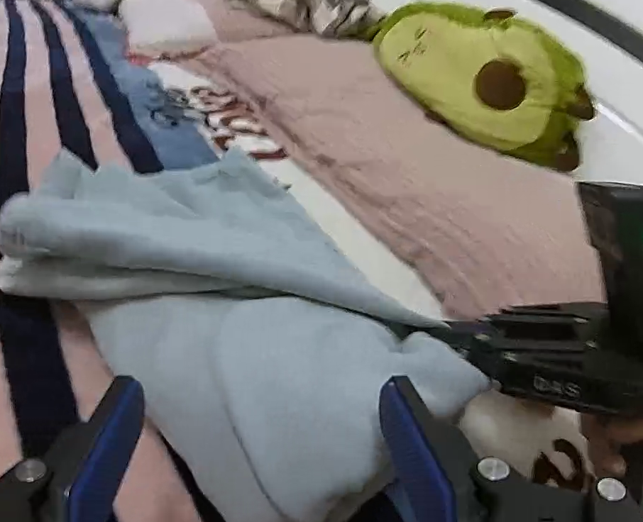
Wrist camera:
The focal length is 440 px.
Operator: How far does the camera sit from the avocado plush at 486,81?
(1) 1631 millimetres (2) 575 millimetres (3) 968 millimetres
Robot: 2
Operator: What is the depth value of the spot at 314,307?
(1) 193 millimetres (2) 103 millimetres
Robot: 1
Operator: From where this photo was taken, how far away is the spot at 221,266?
(1) 182 millimetres (2) 48 millimetres (3) 354 millimetres (4) 93 millimetres
Robot: 1
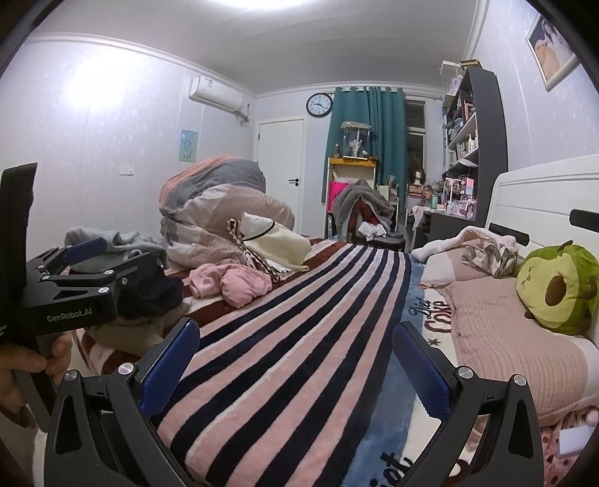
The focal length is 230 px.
Operator: How far does the camera sit from the crumpled pink garment at 232,282?
(1) 897 millimetres (2) 436 millimetres (3) 625 millimetres (4) 1288 millimetres
Robot: 3
Operator: What is the depth value of the striped blanket at 299,330?
(1) 532 millimetres (2) 1120 millimetres (3) 2355 millimetres
Robot: 1
Operator: From where this photo was taken, how far away is the bundled striped duvet at 221,209?
(1) 1171 millimetres (2) 831 millimetres
Robot: 2
